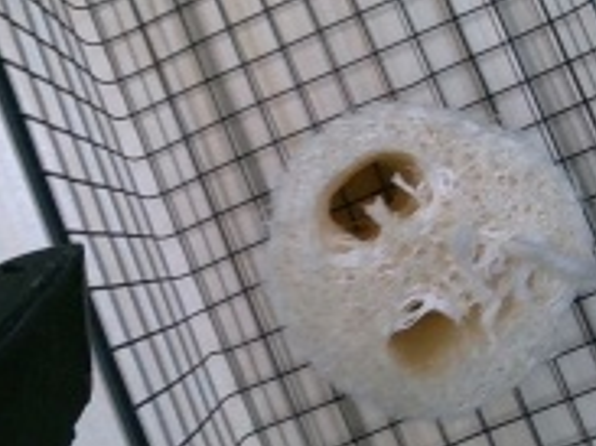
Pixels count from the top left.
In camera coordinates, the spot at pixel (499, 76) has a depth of 214 mm.
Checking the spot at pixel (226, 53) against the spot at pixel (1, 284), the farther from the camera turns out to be the spot at pixel (226, 53).
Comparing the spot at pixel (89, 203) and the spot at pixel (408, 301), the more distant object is the spot at pixel (89, 203).
